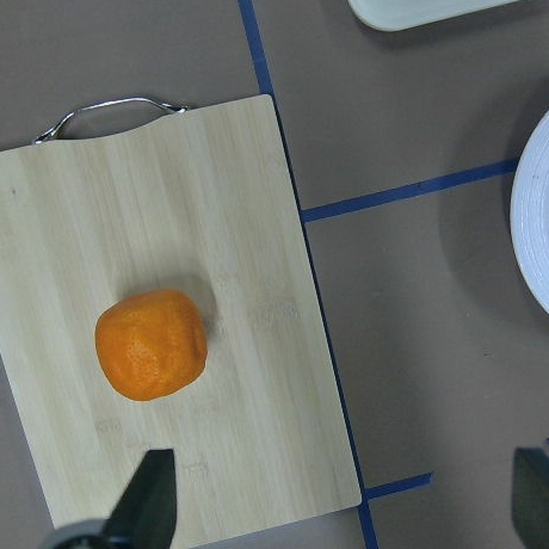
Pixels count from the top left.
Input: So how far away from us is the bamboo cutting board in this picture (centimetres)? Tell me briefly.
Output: Approximately 41.4 cm.
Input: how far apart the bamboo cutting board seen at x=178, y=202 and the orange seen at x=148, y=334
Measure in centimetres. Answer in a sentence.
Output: It's about 10.9 cm.
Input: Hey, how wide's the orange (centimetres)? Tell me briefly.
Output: 7.0 cm, roughly.
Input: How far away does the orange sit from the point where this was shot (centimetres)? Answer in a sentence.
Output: I'd say 35.6 cm.
